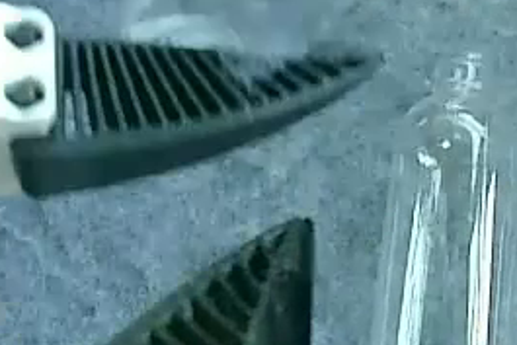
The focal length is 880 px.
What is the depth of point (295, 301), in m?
0.118
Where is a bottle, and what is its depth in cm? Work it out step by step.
Position in the image: (439, 306)
Endpoints: (384, 222), (510, 238)
Size in pixels = √((510 - 384)² + (238 - 222)²) = 127 px
Physical size ≈ 4.3 cm
Depth = focal length × physical size / size in pixels = 880 × 4.3 / 127 = 29.8 cm
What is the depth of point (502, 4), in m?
0.326
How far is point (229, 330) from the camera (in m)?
0.104
